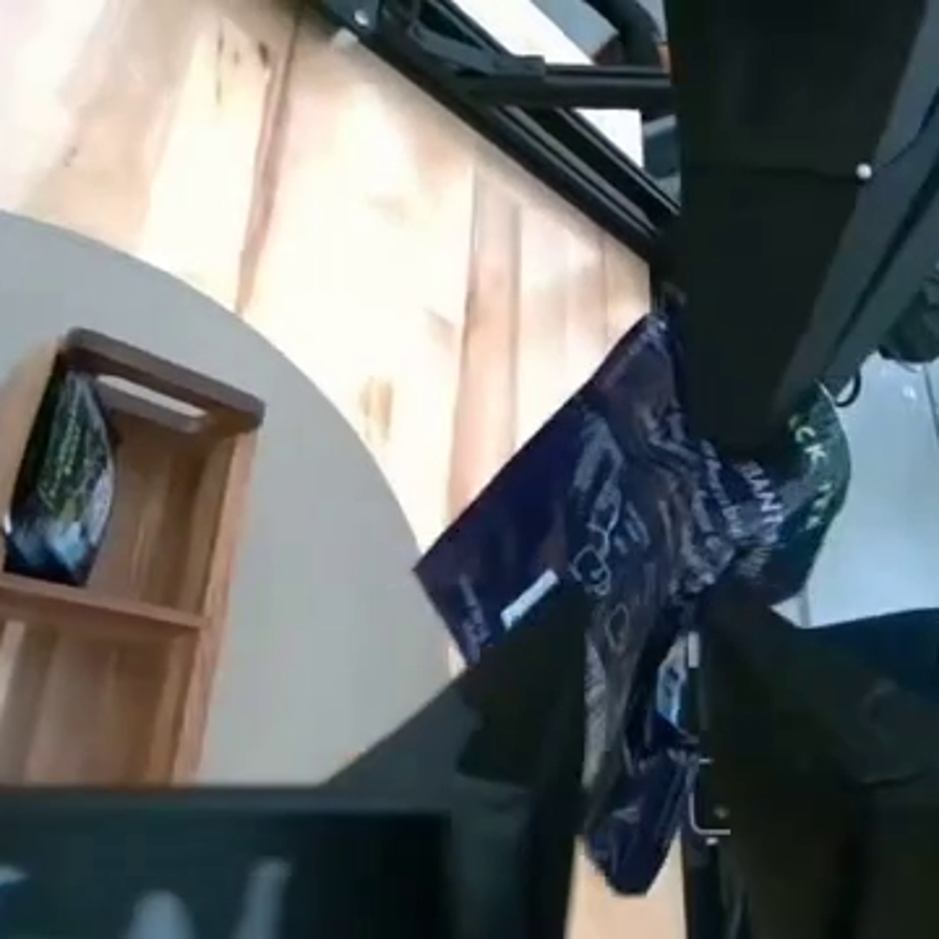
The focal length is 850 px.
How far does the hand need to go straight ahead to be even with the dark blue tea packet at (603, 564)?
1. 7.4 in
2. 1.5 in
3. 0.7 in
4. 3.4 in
3.
